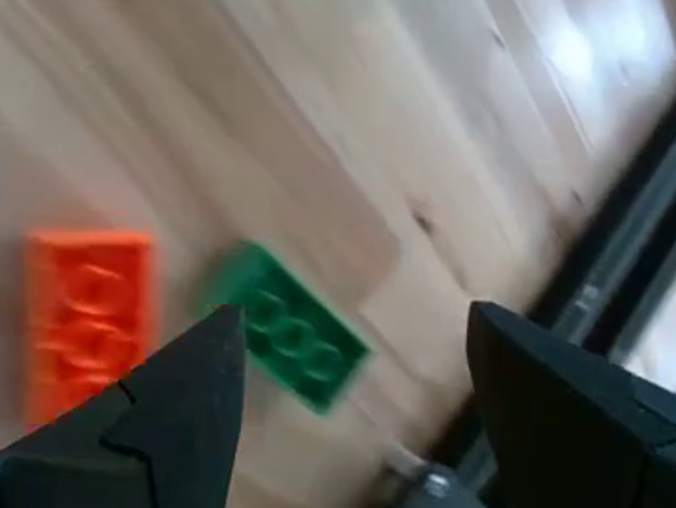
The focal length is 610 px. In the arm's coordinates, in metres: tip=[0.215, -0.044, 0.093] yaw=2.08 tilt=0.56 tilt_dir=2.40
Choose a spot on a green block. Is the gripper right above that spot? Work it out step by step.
Green block: at (290, 329)
Where the gripper would land: (162, 222)
Error right in the picture: about 0.038 m
Error up in the picture: about -0.038 m
Picture right, in the arm's axes = (cos(yaw), sin(yaw)) = (cos(2.08), sin(2.08)) = (-0.487, 0.873)
Picture up, in the arm's axes = (-sin(yaw), cos(yaw)) = (-0.873, -0.487)
Move = error right * picture right + error up * picture up = 0.038 * (-0.487, 0.873) + (-0.038) * (-0.873, -0.487) = (0.015, 0.052) m
Target = tip + move = (0.215, -0.044) + (0.015, 0.052) = (0.230, 0.008) m
Distance to move = sqrt(0.015^2 + 0.052^2) = 0.054 m
Lined up (within 0.02 m)? 0.054 >= 0.02, so no
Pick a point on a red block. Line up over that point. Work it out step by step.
Red block: at (86, 320)
Where the gripper would land: (162, 222)
Error right in the picture: about -0.031 m
Error up in the picture: about -0.021 m
Picture right, in the arm's axes = (cos(yaw), sin(yaw)) = (cos(2.08), sin(2.08)) = (-0.487, 0.873)
Picture up, in the arm's axes = (-sin(yaw), cos(yaw)) = (-0.873, -0.487)
Move = error right * picture right + error up * picture up = -0.031 * (-0.487, 0.873) + (-0.021) * (-0.873, -0.487) = (0.033, -0.017) m
Target = tip + move = (0.215, -0.044) + (0.033, -0.017) = (0.248, -0.061) m
Distance to move = sqrt(0.033^2 + (-0.017)^2) = 0.037 m
Lined up to begin with (within 0.02 m)? 0.037 >= 0.02, so no
